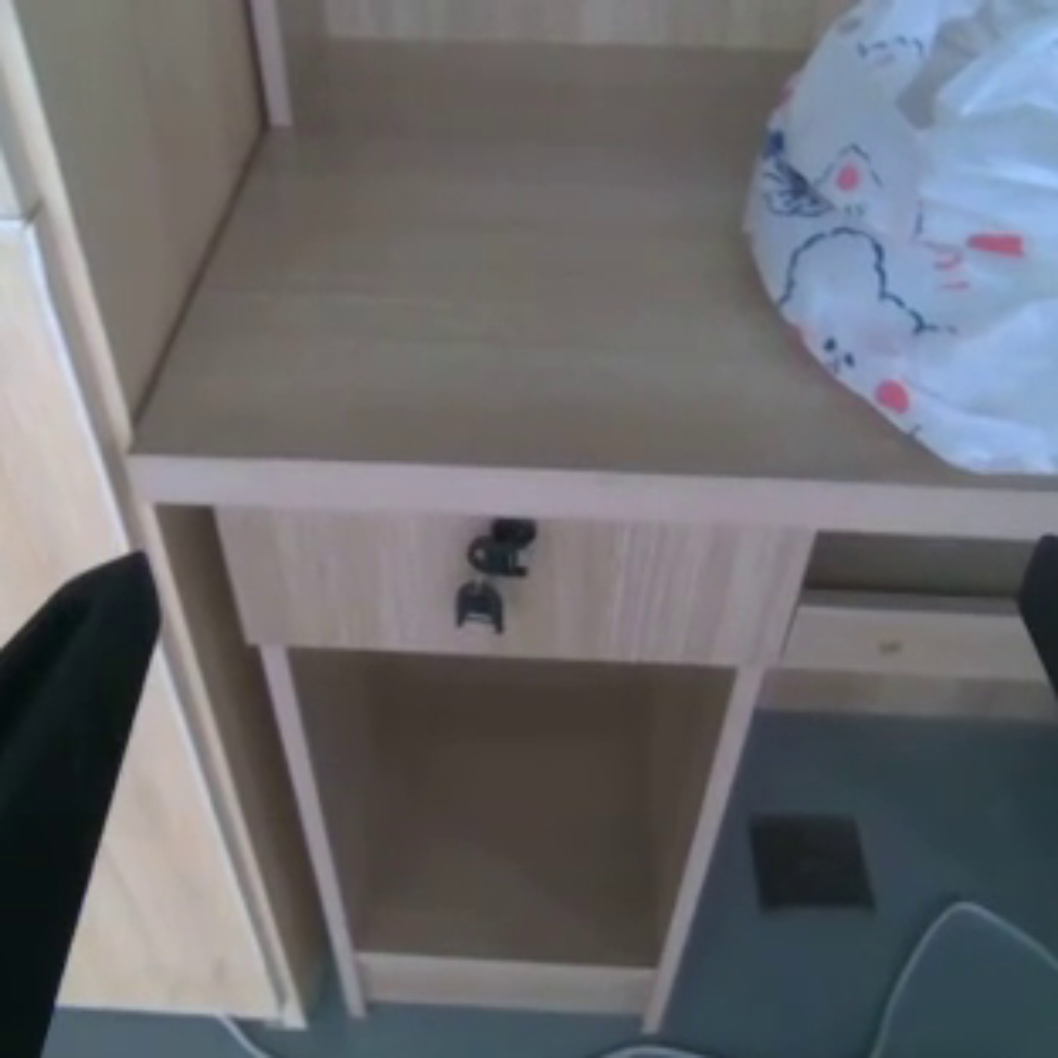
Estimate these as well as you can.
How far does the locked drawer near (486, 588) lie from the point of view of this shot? around 529 millimetres
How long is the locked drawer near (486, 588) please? around 273 millimetres
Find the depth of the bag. around 401 millimetres
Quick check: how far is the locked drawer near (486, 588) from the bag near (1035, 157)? around 279 millimetres
